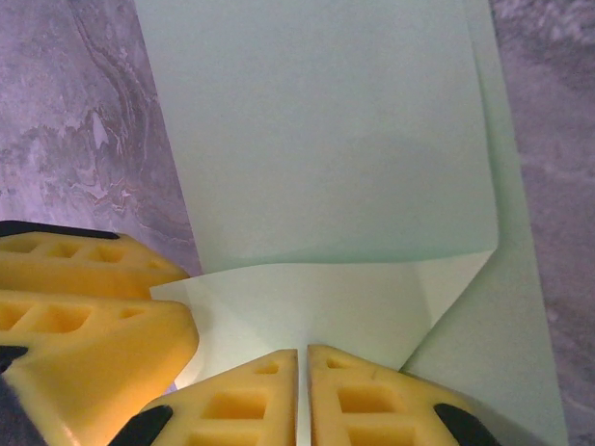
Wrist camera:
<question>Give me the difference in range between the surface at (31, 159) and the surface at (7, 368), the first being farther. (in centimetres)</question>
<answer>Around 28.9cm.</answer>
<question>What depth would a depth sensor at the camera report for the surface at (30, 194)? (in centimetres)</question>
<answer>Around 41.7cm.</answer>
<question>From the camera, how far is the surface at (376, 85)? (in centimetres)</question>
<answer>Around 6.7cm.</answer>
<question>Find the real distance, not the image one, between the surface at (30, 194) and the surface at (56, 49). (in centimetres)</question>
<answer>Around 26.9cm.</answer>
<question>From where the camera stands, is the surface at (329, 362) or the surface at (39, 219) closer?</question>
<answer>The surface at (329, 362).</answer>
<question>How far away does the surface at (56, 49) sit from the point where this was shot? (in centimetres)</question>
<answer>Around 21.2cm.</answer>
